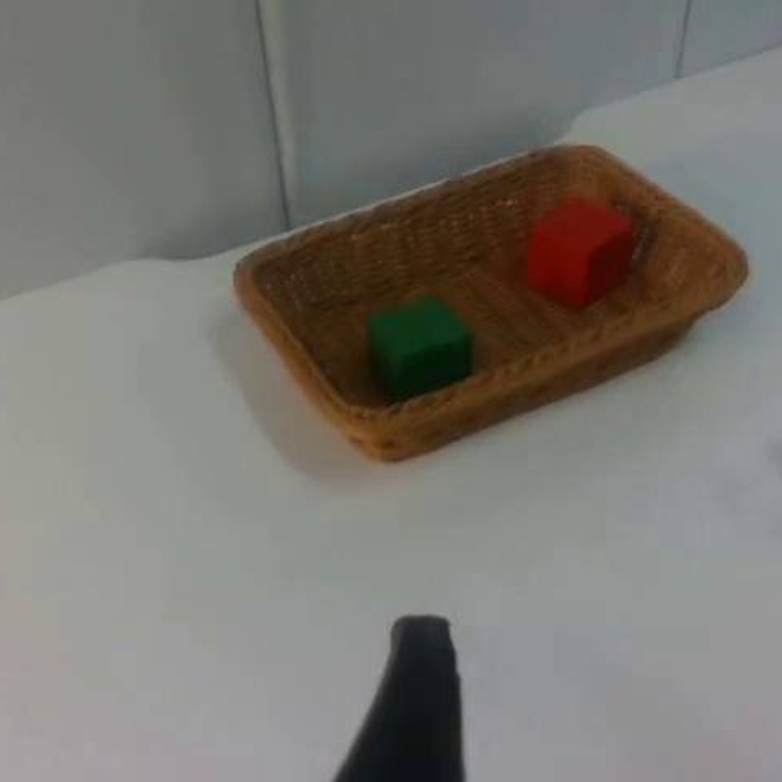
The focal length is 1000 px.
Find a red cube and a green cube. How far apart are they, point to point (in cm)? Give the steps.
Red cube: pixel (582, 243), depth ≈ 65.0 cm
Green cube: pixel (419, 342), depth ≈ 58.9 cm
Offset in the image plane ≈ 12.9 cm
Depth offset = 65.0 - 58.9 = 6.1 cm
Distance = √(offset in the image plane² + depth offset²) = √(12.9² + 6.1²) = 14.3 cm
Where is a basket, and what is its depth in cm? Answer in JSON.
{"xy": [448, 240], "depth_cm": 71.3}
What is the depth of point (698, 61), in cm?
92.8
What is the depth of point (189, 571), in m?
0.556
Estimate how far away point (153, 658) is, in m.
0.516
